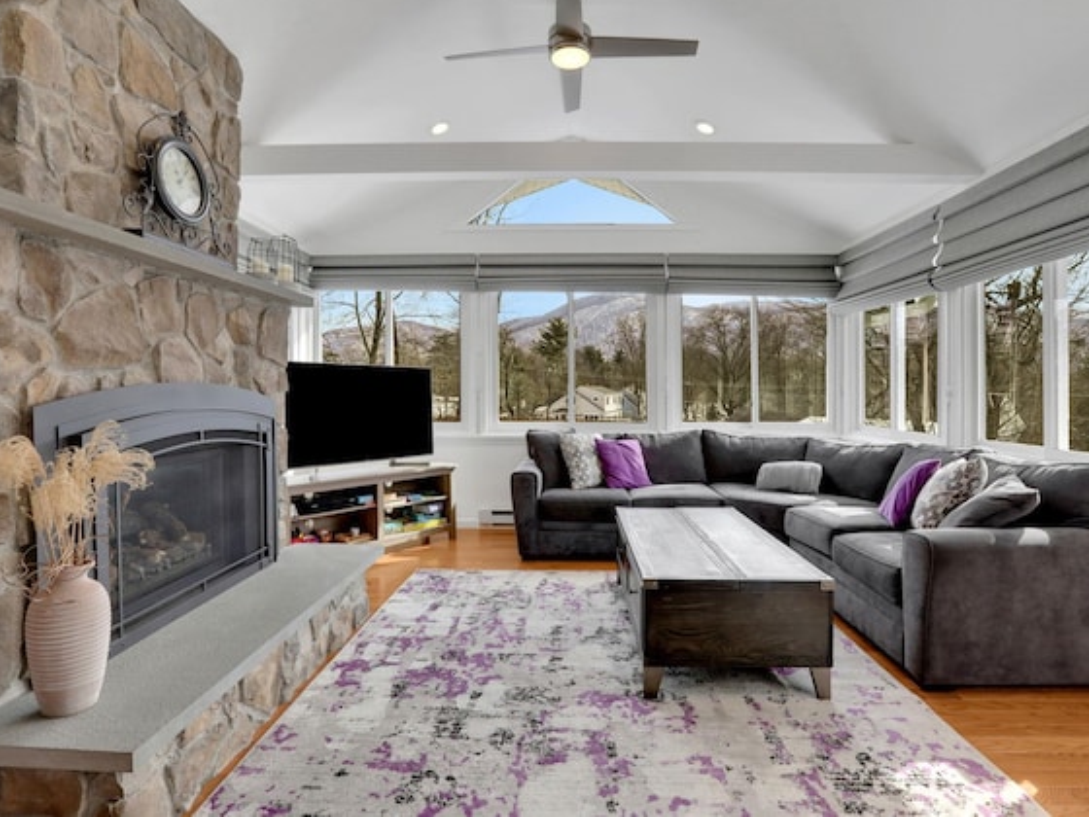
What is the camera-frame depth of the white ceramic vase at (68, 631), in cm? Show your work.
Edges: (67, 566), (67, 717)
Actual size parallel to the image plane ≈ 35.6 cm
Apparent size = 717 - 566 = 151 px
Focal length ≈ 630 px
Distance from the camera = focal length · actual size / apparent size = 630 · 35.6 / 151 = 148.5 cm
